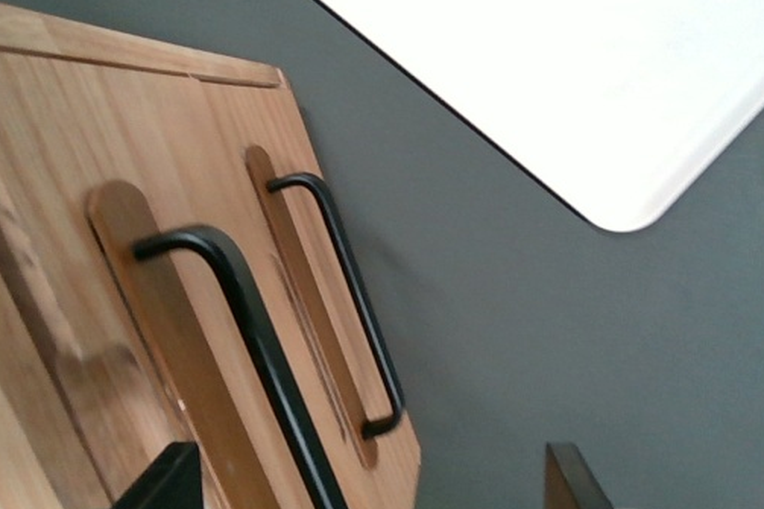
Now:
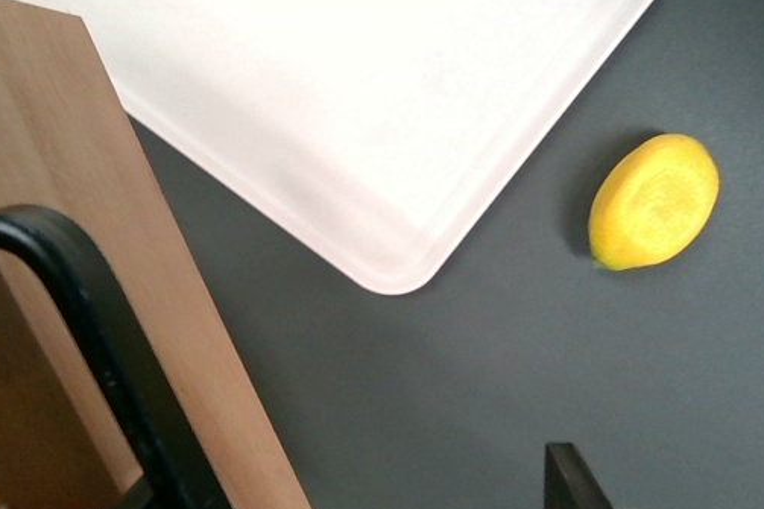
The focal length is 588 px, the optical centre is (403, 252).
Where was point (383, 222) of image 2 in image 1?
[614, 168]
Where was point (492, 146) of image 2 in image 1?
[721, 103]
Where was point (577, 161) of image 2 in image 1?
out of view
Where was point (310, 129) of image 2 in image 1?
[558, 84]
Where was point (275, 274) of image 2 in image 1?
[509, 212]
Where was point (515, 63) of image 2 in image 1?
[750, 30]
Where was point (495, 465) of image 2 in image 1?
[689, 391]
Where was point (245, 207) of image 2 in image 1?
[489, 152]
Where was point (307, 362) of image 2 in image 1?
[528, 293]
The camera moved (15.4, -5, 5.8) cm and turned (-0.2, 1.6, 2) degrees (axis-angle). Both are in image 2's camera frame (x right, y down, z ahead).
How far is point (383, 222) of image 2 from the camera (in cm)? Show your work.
In image 1: (614, 168)
Lens distortion: small
Corrected for the turn = (614, 168) rotated by (0.2, -1.6, -2) degrees = (593, 160)
Disparity in x = 593 - 383 = 210 px
Pixels from centre = 593 - 403 = 190 px
Depth = (focal length * move right - pixels from centre * move ahead) / disparity = (588 * 15.4 - 190 * 5.8) / 210 = (9055.2 - 1102) / 210 = 7953.2 / 210 = 37.9 cm
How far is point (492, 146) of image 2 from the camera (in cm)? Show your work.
In image 1: (721, 103)
Lens distortion: small
Corrected for the turn = (721, 103) rotated by (0.2, -1.6, -2) degrees = (695, 92)
Disparity in x = 695 - 492 = 203 px
Pixels from centre = 695 - 403 = 292 px
Depth = (focal length * move right - pixels from centre * move ahead) / disparity = (588 * 15.4 - 292 * 5.8) / 203 = (9055.2 - 1693.6) / 203 = 7361.6 / 203 = 36.3 cm
